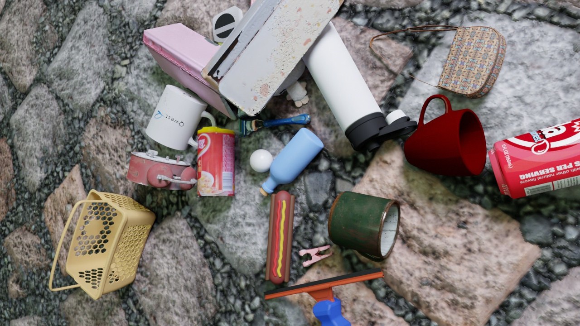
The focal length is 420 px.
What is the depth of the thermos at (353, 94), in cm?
63.9
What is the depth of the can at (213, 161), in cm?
74.9
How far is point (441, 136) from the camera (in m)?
0.518
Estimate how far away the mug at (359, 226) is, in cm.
60.8
